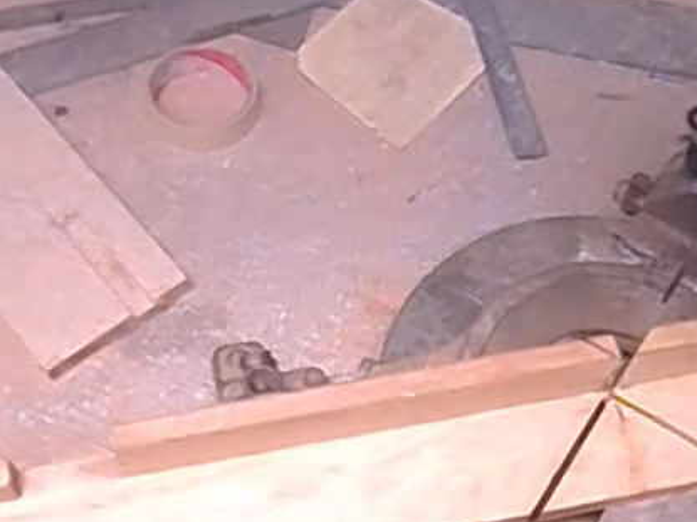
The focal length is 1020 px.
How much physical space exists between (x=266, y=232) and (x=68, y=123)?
7.12 inches

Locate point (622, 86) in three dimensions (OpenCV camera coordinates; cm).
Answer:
(22.0, -13.9, 83.5)

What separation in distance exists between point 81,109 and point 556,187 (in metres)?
0.375

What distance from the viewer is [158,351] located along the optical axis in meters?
0.713

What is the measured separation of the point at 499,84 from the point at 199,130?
0.799 feet

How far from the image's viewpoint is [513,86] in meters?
0.841

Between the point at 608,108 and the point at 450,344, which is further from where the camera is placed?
the point at 608,108

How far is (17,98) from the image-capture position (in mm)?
787

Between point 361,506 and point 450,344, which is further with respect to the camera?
point 450,344

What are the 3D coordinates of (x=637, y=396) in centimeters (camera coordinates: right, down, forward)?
(16.9, 7.9, 58.7)

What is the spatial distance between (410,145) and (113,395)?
0.299 metres

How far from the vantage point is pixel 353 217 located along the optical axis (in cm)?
77.8

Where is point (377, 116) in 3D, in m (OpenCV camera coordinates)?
(0.023, -0.112, 0.819)

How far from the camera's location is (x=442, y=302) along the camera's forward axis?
647 millimetres

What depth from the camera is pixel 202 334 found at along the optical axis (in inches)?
28.30

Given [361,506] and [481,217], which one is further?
[481,217]

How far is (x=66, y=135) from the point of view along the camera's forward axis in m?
0.804

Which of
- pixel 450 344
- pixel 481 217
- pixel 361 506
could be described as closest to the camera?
pixel 361 506

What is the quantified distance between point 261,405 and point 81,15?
446 millimetres

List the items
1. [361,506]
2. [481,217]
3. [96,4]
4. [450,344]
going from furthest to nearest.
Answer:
[96,4]
[481,217]
[450,344]
[361,506]

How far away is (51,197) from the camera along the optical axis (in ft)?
2.468

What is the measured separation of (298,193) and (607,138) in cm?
24.4

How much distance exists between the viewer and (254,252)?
2.505 feet
